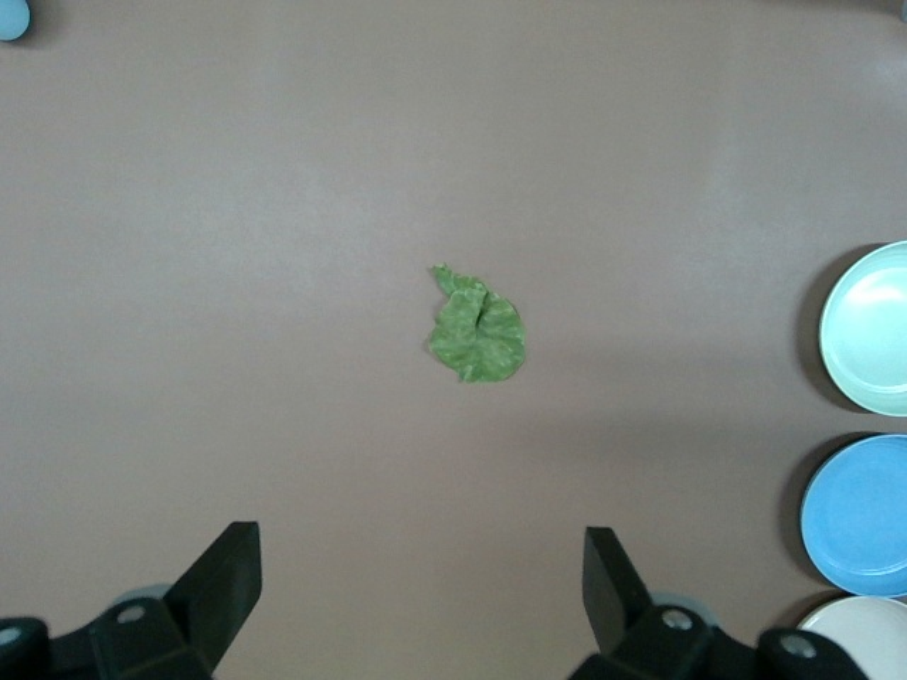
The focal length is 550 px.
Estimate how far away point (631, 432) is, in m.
0.645
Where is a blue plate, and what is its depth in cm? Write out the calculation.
Pixel: (855, 503)
Edge pixels: (853, 444), (853, 592)
Size in the image = 592 - 444 = 148 px
Actual size ~ 18.0 cm
Depth = focal length * actual size / size in the image = 550 * 18.0 / 148 = 66.9 cm
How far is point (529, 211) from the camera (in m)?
0.619
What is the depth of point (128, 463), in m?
0.655
